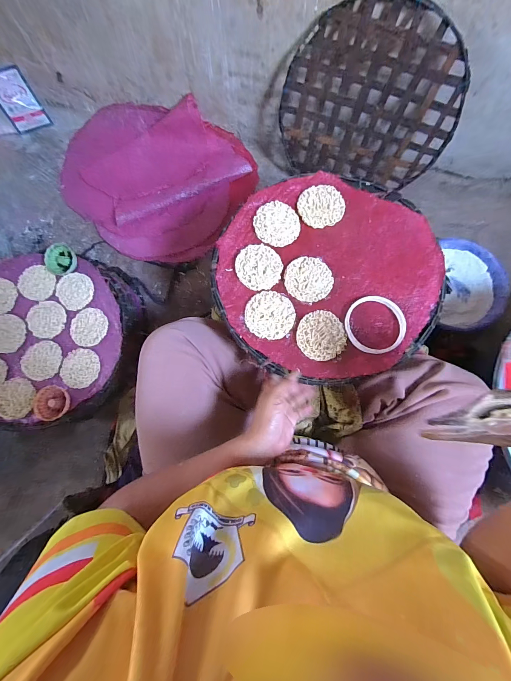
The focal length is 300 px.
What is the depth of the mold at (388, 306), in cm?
45.2
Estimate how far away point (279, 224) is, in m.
0.500
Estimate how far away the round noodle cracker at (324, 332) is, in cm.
45.2
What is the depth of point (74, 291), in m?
0.604
